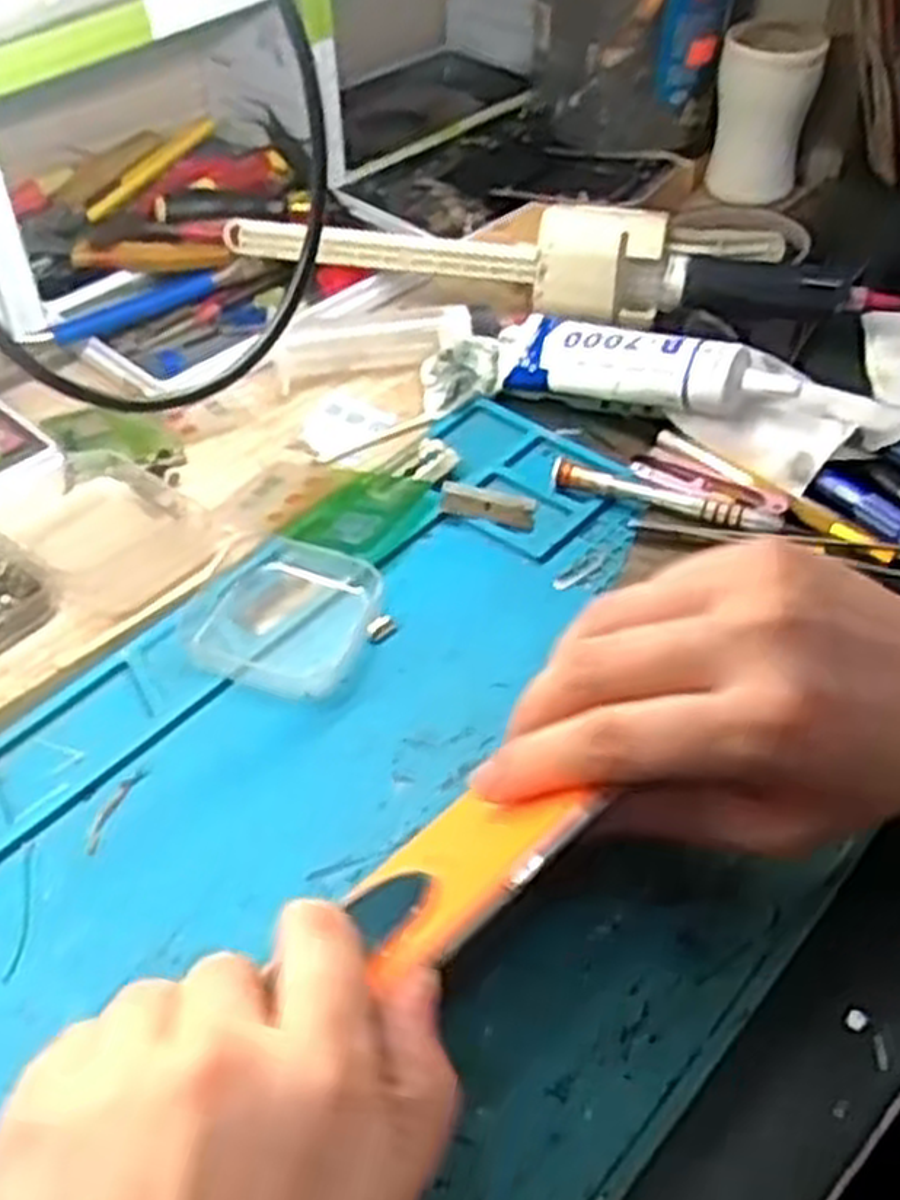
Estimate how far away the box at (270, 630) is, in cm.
42.7
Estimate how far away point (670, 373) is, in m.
0.48
